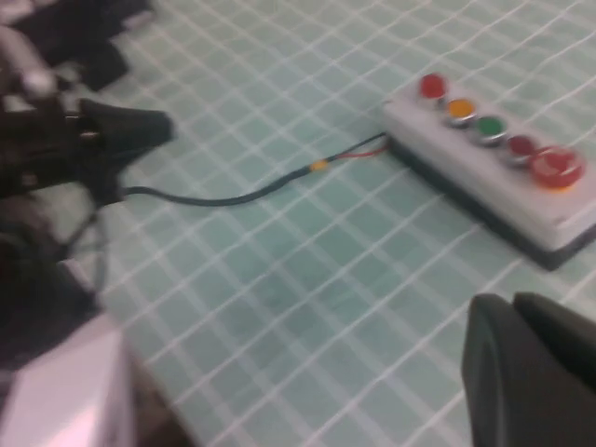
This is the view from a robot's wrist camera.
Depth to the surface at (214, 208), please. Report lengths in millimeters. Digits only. 481
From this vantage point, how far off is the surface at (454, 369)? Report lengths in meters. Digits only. 0.351
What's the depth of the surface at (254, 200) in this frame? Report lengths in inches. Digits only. 18.8
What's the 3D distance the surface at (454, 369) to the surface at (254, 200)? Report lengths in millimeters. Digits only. 214
